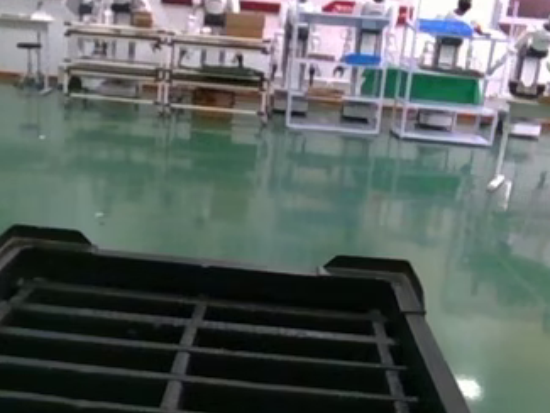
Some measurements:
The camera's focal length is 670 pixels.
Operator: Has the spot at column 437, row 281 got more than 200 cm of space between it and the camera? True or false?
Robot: True
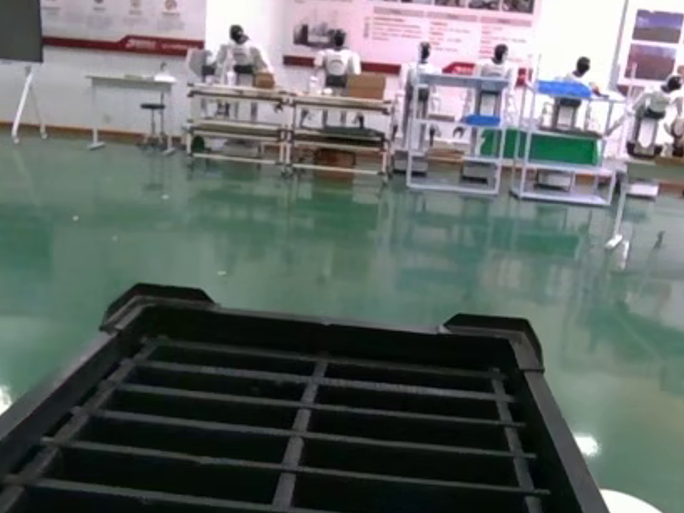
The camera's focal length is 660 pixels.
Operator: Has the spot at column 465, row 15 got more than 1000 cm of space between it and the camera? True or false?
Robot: False
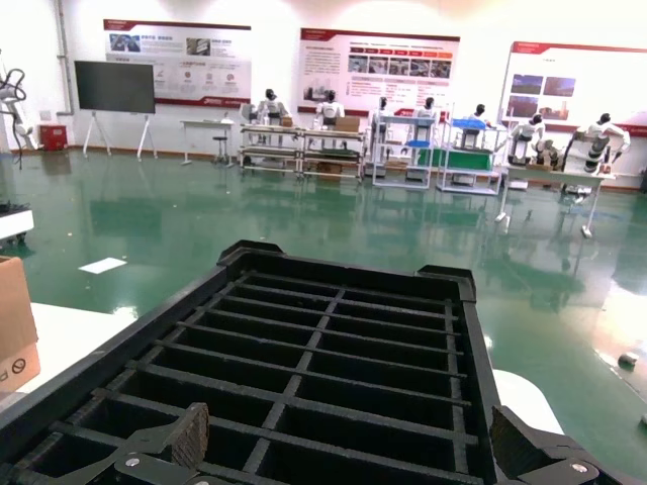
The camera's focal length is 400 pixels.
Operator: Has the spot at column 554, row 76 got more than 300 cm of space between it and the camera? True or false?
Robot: True
